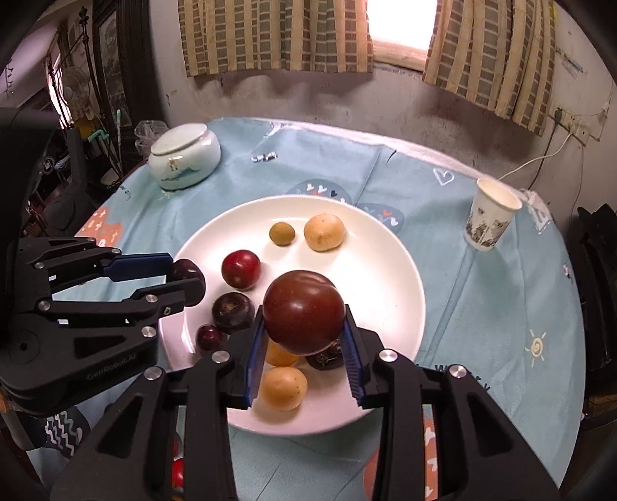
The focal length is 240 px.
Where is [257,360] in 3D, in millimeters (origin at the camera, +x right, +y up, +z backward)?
(-19, -41, -82)

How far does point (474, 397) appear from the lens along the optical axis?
4.8 centimetres

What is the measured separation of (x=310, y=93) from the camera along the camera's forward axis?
82.7 centimetres

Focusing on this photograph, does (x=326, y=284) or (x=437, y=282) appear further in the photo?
(x=437, y=282)

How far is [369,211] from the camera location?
30.7cm

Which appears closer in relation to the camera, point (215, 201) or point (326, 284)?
point (326, 284)

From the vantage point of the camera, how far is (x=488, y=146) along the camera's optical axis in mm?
647

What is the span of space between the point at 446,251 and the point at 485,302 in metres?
0.08

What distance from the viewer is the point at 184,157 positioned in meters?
0.32

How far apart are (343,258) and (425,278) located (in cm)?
9.7

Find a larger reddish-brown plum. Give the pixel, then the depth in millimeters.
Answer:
[304,311], 96 millimeters

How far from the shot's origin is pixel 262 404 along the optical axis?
162 mm

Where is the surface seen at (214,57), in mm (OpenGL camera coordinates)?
(-389, 834, -704)

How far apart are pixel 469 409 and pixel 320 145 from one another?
1.490ft

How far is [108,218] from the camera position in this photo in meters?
0.32

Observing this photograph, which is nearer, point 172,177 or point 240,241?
point 240,241

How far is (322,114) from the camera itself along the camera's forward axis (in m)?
0.89

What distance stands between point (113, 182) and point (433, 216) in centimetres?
227.1
